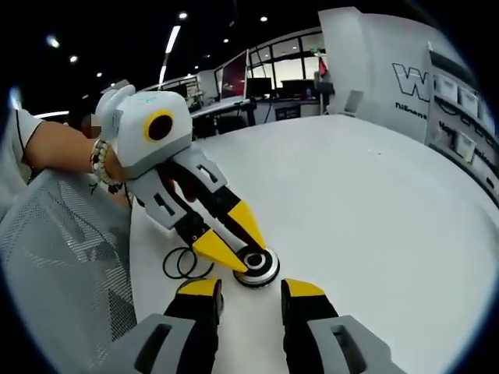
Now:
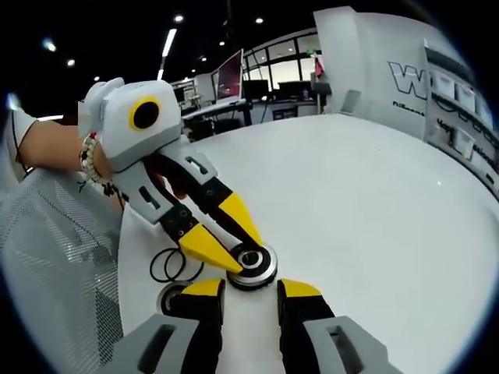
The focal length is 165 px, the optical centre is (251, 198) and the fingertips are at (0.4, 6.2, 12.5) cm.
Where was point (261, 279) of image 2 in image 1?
[264, 278]
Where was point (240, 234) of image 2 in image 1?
[246, 238]
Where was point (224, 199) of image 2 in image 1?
[233, 207]
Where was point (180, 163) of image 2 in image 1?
[191, 170]
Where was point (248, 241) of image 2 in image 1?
[253, 245]
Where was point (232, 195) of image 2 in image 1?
[240, 203]
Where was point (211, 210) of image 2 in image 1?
[220, 216]
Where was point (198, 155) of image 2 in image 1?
[208, 163]
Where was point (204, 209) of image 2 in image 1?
[214, 214]
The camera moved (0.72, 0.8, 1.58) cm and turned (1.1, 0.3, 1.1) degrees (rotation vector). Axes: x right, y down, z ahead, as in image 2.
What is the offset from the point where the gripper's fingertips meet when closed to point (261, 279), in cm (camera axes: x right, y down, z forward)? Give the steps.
Same point in image 1: (264, 278)
Lens distortion: small
With the camera's turn undone = (264, 278) rotated by (-1.1, -0.3, -1.1) degrees = (265, 282)
Disparity in x = 265 − 261 = 4 px, too small to triangulate
Estimated depth ≈ 11.1 cm
Right of the camera ≈ 0.7 cm
Down from the camera ≈ 5.9 cm
Offset = (right, down, depth) − fingertips = (0.7, 5.9, 11.1) − (0.4, 6.2, 12.5) = (0.3, -0.3, -1.4) cm
If I closed now, would that point be between the fingertips? yes
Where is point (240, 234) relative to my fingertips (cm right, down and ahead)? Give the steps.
Same point in image 1: (246, 238)
Lens distortion: small
With the camera's turn undone = (246, 238) rotated by (-1.1, -0.3, -1.1) degrees = (246, 241)
Disparity in y = 241 − 234 = 7 px, too small to triangulate
Estimated depth ≈ 13.2 cm
Right of the camera = (x − centre x) × depth / focal length = (240 − 251) × 13.2 / 165 = -0.9 cm
Down from the camera = (y − centre y) × depth / focal length = (234 − 198) × 13.2 / 165 = 2.9 cm
Offset = (right, down, depth) − fingertips = (-0.9, 2.9, 13.2) − (0.4, 6.2, 12.5) = (-1.3, -3.3, 0.7) cm
If I closed now, would that point be between the fingertips? no
